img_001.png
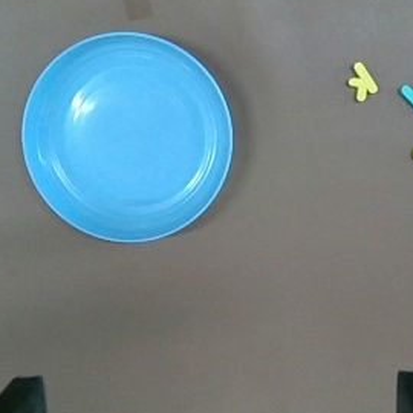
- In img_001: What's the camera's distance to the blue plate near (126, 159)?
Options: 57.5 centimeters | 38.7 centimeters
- 57.5 centimeters
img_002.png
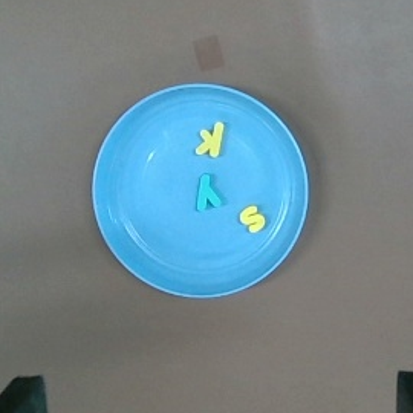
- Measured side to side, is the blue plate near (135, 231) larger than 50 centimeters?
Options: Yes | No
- No
